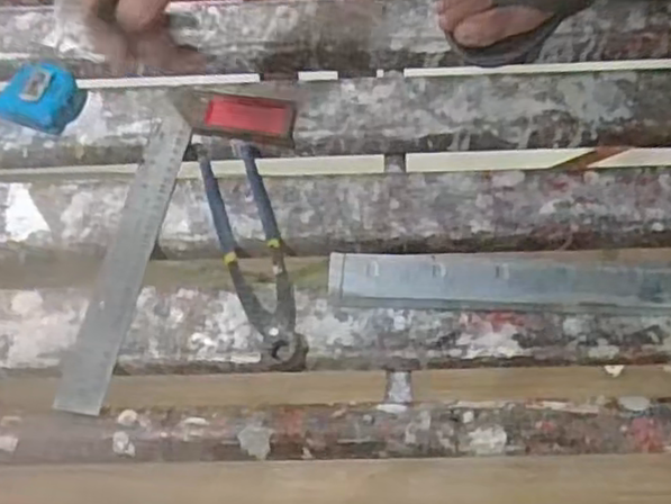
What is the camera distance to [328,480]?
6.888ft

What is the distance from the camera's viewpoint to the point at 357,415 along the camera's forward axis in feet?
1.915

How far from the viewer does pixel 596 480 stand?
1.995 meters

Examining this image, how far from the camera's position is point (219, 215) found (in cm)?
66.3

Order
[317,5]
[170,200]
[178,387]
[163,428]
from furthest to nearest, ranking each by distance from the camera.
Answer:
[178,387]
[317,5]
[170,200]
[163,428]

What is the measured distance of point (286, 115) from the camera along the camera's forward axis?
0.712m

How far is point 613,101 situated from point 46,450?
0.558m

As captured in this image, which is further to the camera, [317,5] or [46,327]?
[317,5]

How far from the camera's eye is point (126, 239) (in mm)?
657

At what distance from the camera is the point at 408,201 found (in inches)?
25.89

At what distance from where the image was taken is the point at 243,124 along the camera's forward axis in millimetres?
709

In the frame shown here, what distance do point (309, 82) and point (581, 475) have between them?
160.2 cm

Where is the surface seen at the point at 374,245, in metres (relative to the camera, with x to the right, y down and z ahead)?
(0.033, -0.005, 0.649)

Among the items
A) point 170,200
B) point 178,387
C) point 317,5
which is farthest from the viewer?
point 178,387

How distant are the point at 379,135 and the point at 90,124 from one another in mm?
265

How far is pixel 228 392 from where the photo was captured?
7.147 ft

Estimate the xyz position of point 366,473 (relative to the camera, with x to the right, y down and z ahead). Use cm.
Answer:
(8.5, 59.3, 209.2)

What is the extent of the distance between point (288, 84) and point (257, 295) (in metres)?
0.222

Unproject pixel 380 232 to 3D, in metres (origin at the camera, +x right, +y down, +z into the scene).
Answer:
(0.037, -0.016, 0.648)

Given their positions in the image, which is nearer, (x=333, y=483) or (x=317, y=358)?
(x=317, y=358)

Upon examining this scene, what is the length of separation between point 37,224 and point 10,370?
0.129 metres

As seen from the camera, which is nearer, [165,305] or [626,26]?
[165,305]

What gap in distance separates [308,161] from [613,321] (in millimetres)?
297
